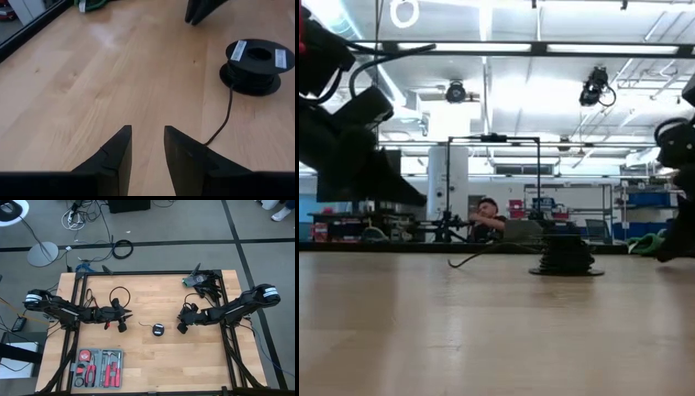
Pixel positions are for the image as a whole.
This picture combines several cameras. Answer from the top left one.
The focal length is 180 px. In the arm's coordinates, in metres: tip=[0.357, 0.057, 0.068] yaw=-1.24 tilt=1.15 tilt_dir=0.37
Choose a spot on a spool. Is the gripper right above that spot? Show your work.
Spool: at (256, 64)
Going straight down, the gripper lands at: (150, 180)
Offset right in the picture ≈ 0.121 m
Offset up in the picture ≈ 0.099 m
Picture right, in the arm's axes = (cos(yaw), sin(yaw)) = (cos(-1.24), sin(-1.24)) = (0.325, -0.946)
Picture up, in the arm's axes = (-sin(yaw), cos(yaw)) = (0.946, 0.325)
Move = offset right × picture right + offset up × picture up = 0.121 × (0.325, -0.946) + 0.099 × (0.946, 0.325) = (0.133, -0.082) m
Goal = tip + move = (0.357, 0.057) + (0.133, -0.082) = (0.490, -0.025) m
Length of the move = √(0.133² + (-0.082)²) = 0.156 m
Lined up (within 0.02 m)? 0.156 ≥ 0.02, so no
